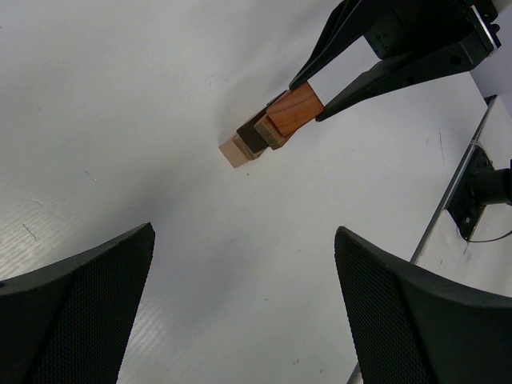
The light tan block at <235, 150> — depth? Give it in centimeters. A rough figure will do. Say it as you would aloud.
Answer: thirty-three centimetres
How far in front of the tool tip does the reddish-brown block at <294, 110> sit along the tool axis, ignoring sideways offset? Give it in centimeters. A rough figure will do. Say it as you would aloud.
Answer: fourteen centimetres
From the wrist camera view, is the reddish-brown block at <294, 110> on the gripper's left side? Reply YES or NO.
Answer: NO
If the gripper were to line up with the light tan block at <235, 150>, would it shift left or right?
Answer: left
